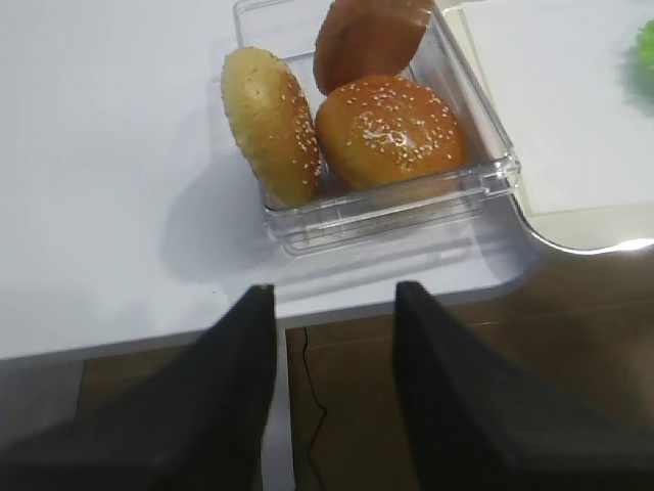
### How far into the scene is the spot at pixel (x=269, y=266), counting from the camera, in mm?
It's about 264 mm away.

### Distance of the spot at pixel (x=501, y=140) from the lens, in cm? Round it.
Estimated at 24 cm.

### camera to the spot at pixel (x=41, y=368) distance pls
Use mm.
275 mm or so.

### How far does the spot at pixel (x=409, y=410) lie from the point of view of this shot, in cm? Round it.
Estimated at 10 cm.

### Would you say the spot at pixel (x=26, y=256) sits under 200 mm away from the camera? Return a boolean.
False

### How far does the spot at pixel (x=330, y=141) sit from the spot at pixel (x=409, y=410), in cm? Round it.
I get 17 cm.

